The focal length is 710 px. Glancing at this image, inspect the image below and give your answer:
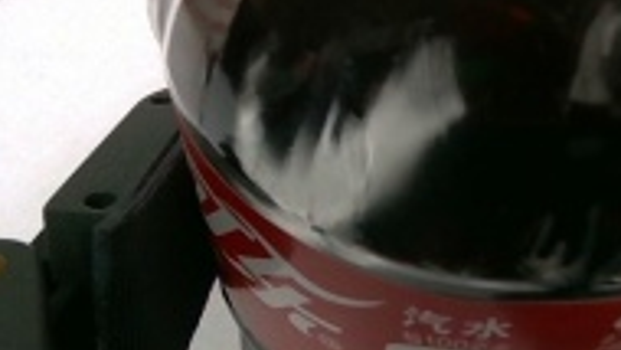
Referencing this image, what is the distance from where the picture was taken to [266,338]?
0.279 feet

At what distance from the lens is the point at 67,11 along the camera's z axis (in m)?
0.228

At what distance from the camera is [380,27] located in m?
0.065

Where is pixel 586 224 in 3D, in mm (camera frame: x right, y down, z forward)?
(24, 4, 60)

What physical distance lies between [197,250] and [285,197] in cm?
3.2

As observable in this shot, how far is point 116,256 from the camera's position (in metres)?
0.077

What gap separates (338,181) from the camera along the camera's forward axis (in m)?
0.064

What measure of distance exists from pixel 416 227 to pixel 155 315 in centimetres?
3.6

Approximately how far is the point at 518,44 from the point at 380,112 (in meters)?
0.014

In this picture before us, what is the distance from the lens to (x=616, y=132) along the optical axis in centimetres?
6.1

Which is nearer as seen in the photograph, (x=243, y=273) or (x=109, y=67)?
(x=243, y=273)

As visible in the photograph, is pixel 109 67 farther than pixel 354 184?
Yes

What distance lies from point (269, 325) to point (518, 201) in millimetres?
34

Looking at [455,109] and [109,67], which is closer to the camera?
[455,109]

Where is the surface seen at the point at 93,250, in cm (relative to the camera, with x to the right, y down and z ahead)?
(-2.2, 0.8, 7.8)

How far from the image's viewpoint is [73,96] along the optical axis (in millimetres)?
210

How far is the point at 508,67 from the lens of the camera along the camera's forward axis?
0.205 feet

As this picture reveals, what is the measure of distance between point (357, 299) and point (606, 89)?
0.030 meters

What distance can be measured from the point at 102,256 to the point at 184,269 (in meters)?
0.016

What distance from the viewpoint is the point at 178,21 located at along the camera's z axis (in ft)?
0.241

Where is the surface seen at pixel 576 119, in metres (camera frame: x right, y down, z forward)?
(0.024, -0.005, 0.061)
